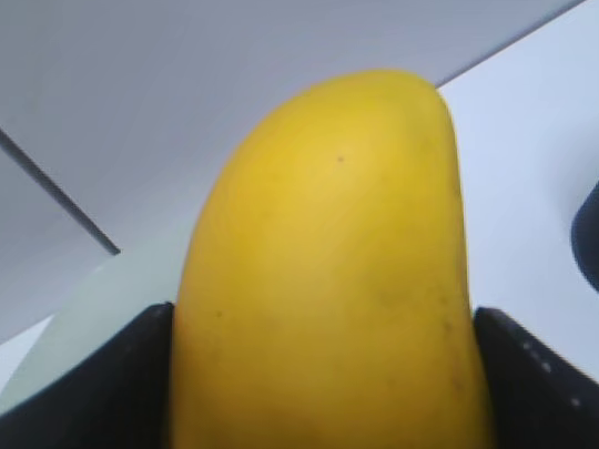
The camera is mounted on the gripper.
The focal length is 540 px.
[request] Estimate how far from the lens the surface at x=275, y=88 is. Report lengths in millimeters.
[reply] 263 mm
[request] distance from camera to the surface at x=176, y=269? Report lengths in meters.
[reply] 0.244 m
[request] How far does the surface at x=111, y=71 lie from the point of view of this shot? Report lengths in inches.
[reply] 8.1 in
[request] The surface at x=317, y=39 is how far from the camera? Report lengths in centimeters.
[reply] 25.5 cm
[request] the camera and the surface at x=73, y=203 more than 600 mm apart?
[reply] no
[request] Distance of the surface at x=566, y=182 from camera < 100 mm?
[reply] no
